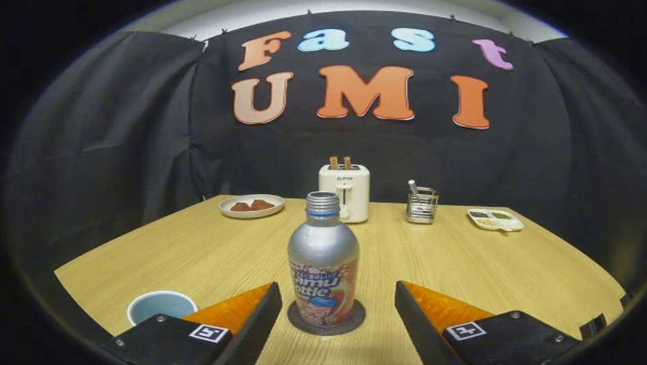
Please tell me whether the spot at pixel (317,145) or the silver bottle at (323,270) is farther from the camera.
=> the spot at pixel (317,145)
Of the two, the blue cup at (160,306) and the dark round coaster at (328,329), which is closest to the camera?
=> the blue cup
Relative to the camera, is the spot at pixel (359,357) farther off than the wooden table at (494,268)? True or false?
=> false
